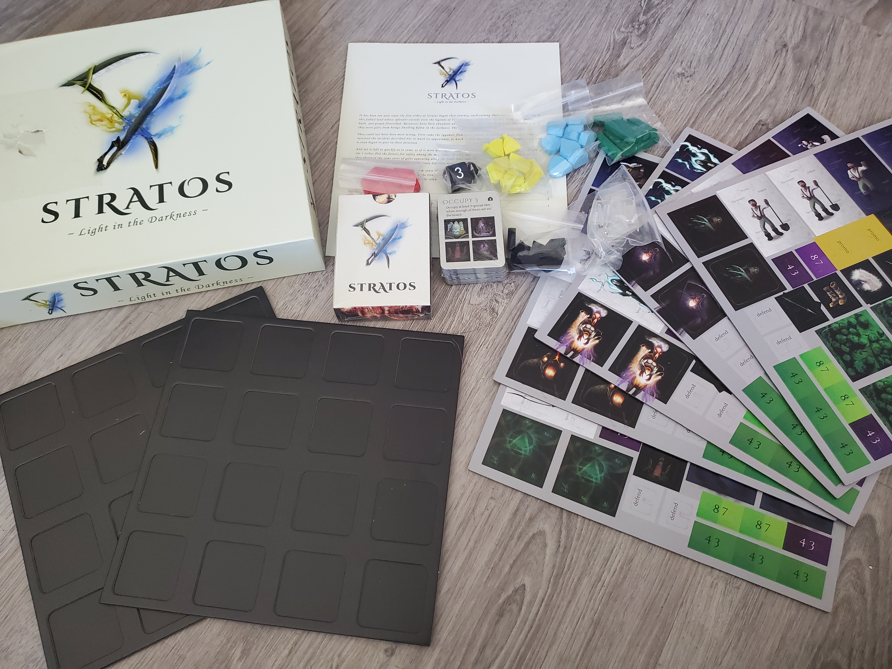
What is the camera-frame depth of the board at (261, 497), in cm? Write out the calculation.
Edges: (139, 467), (446, 504)
Actual size across the view: about 20.1 cm
Apparent size = sqrt((446 - 139)^2 + (504 - 467)^2) = 309 px
Focal length: about 670 px
Distance = focal length * actual size / apparent size = 670 * 20.1 / 309 = 43.6 cm
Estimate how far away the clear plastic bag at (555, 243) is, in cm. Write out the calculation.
Edges: (508, 245), (592, 245)
Actual size across the view: about 6.1 cm
Apparent size = 592 - 508 = 84 px
Distance = focal length * actual size / apparent size = 670 * 6.1 / 84 = 48.7 cm
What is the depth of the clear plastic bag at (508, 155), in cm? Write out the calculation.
Edges: (470, 154), (547, 155)
Actual size across the view: about 6.0 cm
Apparent size = sqrt((547 - 470)^2 + (155 - 154)^2) = 77 px
Distance = focal length * actual size / apparent size = 670 * 6.0 / 77 = 52.2 cm
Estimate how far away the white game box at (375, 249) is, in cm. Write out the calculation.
Edges: (383, 194), (383, 319)
Actual size across the view: about 9.1 cm
Apparent size = 319 - 194 = 125 px
Distance = focal length * actual size / apparent size = 670 * 9.1 / 125 = 48.8 cm
